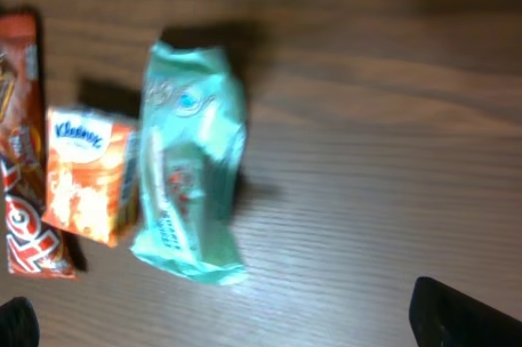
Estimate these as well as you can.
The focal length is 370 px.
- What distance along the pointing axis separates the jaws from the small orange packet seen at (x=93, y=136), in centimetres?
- ~11.8 centimetres
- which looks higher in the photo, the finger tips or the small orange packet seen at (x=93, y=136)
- the small orange packet seen at (x=93, y=136)
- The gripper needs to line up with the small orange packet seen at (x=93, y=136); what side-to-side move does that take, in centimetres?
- left 6.4 centimetres
